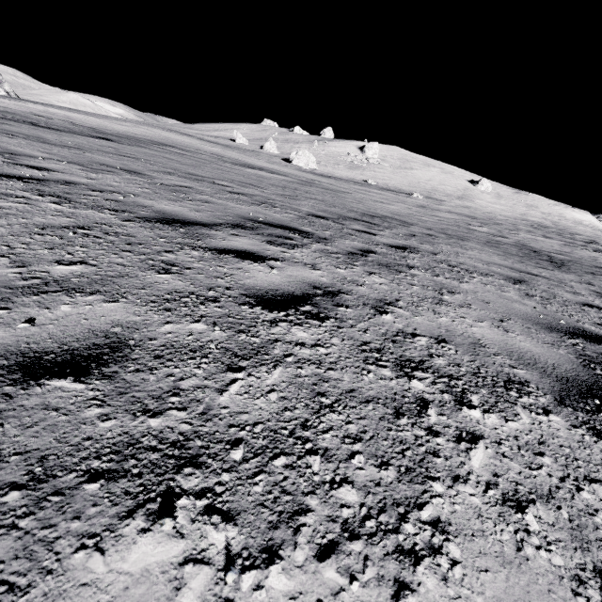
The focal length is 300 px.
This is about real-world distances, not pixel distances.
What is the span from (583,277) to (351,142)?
72.7 m

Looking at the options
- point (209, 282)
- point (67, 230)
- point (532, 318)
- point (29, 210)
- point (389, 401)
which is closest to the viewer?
point (389, 401)

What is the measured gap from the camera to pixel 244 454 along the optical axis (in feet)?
3.43

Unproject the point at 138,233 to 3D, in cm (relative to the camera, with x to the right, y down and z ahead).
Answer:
(-157, -65, 292)

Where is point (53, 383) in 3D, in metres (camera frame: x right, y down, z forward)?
(-0.93, 0.31, 1.13)

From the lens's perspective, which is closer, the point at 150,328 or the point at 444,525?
the point at 444,525

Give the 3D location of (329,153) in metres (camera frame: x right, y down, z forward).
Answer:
(5.72, -29.37, 60.06)

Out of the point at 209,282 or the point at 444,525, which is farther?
the point at 209,282

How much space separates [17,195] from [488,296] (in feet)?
18.2

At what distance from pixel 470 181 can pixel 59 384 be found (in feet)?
264

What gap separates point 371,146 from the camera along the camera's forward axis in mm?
63531

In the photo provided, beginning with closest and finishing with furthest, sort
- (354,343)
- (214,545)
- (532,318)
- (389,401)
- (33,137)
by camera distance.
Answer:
(214,545) → (389,401) → (354,343) → (532,318) → (33,137)

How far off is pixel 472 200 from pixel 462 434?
6089cm

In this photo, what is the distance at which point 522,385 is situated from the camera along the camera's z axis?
1.96 meters

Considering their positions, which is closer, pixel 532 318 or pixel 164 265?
pixel 164 265

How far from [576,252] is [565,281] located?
1574 cm

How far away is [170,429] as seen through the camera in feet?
3.50

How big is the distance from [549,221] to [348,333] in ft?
214

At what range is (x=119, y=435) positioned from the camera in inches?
39.5

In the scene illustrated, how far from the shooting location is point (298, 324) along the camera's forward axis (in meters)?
2.00

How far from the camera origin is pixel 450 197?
163 ft

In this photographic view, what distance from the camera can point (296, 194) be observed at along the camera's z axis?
35.4 feet

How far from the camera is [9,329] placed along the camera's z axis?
133 centimetres
